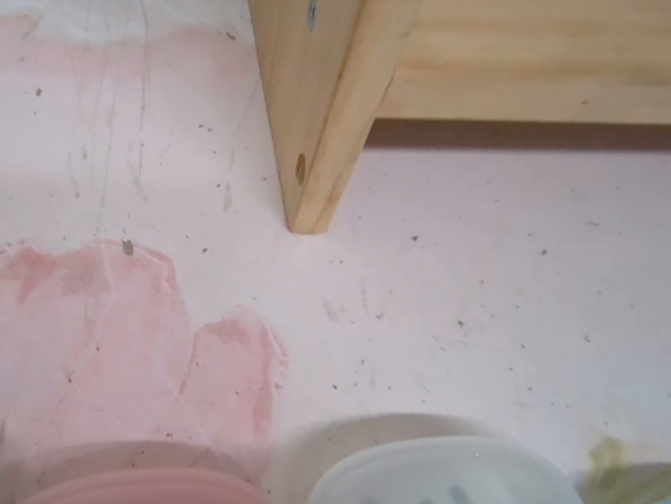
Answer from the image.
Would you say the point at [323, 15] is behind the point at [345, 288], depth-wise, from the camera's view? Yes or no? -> No
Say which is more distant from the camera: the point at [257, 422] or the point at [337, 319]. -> The point at [337, 319]
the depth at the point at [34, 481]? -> 122 mm
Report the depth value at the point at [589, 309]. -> 216 mm
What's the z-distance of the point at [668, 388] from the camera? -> 204 mm
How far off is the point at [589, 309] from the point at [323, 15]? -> 138 mm
